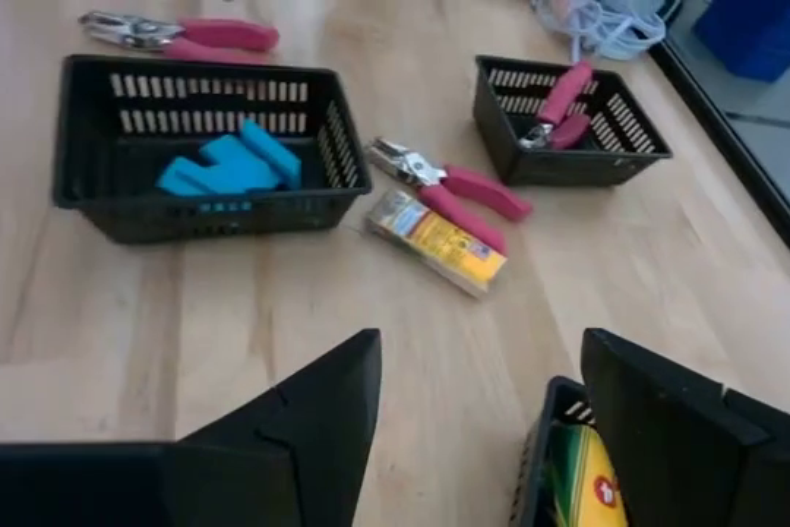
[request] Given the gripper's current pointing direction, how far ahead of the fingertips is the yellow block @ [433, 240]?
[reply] about 208 millimeters
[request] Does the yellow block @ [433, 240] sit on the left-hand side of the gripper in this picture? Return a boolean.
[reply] true
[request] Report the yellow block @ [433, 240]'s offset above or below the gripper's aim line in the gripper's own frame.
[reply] down: 41 millimeters
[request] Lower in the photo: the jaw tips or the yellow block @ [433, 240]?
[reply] the jaw tips
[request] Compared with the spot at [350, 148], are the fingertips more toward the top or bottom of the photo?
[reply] bottom
